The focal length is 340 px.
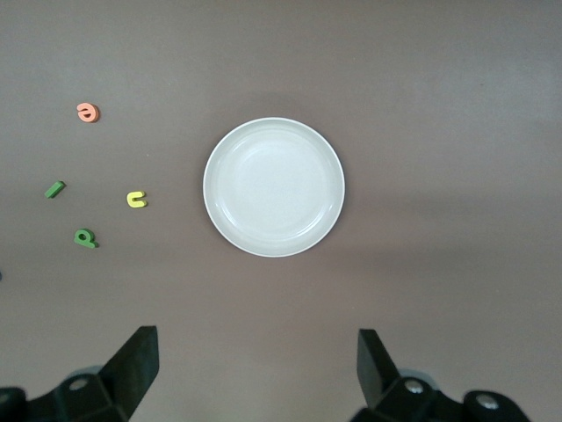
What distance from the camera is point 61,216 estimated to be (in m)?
0.513

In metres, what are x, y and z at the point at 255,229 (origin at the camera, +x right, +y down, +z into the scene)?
(-0.042, 0.026, 0.508)

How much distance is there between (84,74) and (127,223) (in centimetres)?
21.7

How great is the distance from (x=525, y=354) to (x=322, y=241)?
396 millimetres

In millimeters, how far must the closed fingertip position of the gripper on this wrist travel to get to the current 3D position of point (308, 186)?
348

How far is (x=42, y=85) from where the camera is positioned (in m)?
0.470

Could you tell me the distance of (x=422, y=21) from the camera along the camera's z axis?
1.468 feet

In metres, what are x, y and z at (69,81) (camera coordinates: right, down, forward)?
(-0.297, -0.182, 0.468)

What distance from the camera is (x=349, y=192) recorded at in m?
0.501

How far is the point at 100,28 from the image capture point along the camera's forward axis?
17.81 inches

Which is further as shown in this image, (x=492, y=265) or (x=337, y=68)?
(x=492, y=265)

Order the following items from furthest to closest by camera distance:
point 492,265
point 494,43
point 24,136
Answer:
point 492,265 > point 24,136 > point 494,43

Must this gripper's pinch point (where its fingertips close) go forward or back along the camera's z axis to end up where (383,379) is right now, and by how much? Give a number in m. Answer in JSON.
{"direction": "back", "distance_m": 0.051}

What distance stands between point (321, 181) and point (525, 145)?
0.297m

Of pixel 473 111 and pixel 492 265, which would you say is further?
pixel 492 265

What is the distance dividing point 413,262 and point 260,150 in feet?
0.949

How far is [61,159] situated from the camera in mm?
493

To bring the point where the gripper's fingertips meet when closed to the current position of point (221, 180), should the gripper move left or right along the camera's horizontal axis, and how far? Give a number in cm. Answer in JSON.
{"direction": "left", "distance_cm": 7.8}

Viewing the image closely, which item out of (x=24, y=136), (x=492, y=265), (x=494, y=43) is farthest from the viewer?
(x=492, y=265)

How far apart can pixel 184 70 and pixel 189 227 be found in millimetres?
223

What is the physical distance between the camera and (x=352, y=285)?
53.5cm

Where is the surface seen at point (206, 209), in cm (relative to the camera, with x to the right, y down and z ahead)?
(-10.9, -0.4, 48.3)

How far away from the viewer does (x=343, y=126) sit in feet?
1.573

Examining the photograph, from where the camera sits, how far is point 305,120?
0.478 meters

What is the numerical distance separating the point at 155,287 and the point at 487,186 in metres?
0.530

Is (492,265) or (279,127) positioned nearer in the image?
(279,127)

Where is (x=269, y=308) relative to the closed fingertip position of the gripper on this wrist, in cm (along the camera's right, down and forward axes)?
(-1.2, 9.4, 38.2)
